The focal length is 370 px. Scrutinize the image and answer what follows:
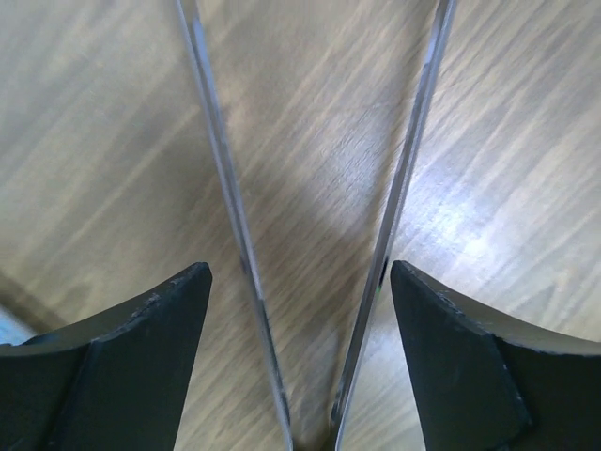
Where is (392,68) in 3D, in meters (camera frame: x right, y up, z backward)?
(0.039, 0.071, -0.162)

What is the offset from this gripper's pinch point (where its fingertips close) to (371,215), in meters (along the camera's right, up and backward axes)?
(0.033, 0.024, -0.020)

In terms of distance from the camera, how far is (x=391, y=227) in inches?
6.62

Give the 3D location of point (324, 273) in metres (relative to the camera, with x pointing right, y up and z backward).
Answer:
(0.010, -0.021, -0.172)

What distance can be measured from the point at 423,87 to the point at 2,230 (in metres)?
0.206

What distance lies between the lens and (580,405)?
0.053 meters

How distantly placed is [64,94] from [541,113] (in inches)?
8.51

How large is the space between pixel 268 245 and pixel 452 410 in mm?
103

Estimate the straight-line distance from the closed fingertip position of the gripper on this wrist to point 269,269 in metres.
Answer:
0.027

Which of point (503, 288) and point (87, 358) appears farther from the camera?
point (503, 288)

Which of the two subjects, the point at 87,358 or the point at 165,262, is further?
the point at 165,262

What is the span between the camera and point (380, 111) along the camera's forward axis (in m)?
0.164

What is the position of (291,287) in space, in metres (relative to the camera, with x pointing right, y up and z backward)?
(-0.006, -0.028, -0.173)

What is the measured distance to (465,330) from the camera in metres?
0.084

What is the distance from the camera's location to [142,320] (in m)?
0.091

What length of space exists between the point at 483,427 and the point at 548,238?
0.410ft

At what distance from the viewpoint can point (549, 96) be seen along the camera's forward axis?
16.3 cm

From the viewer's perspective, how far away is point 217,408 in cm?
18.0

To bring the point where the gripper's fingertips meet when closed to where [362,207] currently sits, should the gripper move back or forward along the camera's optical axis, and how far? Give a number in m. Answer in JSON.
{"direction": "forward", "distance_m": 0.019}

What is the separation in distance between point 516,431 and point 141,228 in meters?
0.160

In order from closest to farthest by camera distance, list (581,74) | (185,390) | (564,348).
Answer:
(564,348) → (185,390) → (581,74)

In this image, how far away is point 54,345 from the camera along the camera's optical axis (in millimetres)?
71

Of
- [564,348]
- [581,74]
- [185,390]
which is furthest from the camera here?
[581,74]

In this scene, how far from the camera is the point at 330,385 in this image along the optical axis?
0.583 ft

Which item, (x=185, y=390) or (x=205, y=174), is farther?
(x=205, y=174)

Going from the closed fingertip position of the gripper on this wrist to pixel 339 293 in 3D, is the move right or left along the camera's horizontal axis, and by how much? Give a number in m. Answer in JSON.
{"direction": "right", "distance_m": 0.019}

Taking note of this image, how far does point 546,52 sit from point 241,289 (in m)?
0.174
